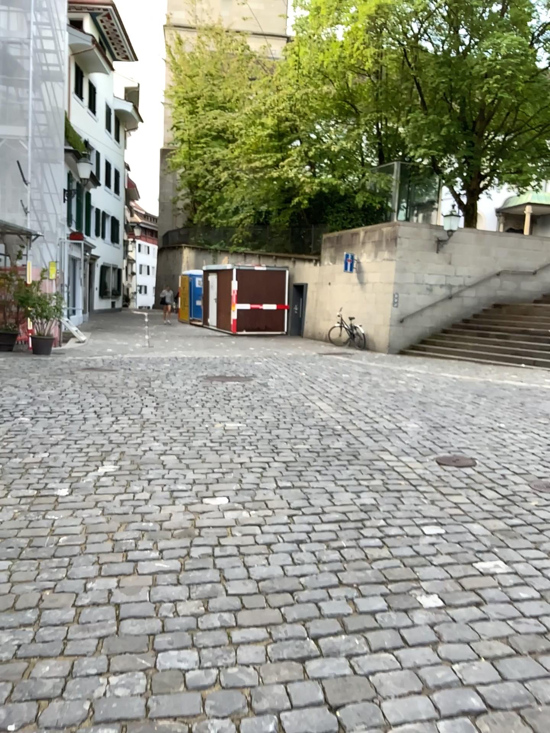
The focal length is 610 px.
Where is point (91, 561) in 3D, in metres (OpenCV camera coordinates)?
(-0.89, 0.95, 2.95)

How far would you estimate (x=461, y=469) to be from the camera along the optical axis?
461 cm

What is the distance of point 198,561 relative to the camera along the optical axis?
2.97 m

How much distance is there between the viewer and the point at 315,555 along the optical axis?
10.0 feet

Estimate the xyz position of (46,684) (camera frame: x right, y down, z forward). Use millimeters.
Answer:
(-770, 1070, 2053)

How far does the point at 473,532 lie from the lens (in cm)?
337

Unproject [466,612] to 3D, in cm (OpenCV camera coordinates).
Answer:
(78, 102, 252)

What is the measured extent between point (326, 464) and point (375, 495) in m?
0.77

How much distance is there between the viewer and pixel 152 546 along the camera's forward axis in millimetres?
3121

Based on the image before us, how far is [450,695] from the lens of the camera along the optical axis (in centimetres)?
202

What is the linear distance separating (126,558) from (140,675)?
0.93 metres

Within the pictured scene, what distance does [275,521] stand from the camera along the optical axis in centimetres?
351

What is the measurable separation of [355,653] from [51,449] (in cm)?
333

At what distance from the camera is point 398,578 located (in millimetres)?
2814

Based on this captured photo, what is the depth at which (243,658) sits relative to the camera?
7.23 feet

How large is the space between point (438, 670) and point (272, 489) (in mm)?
2020
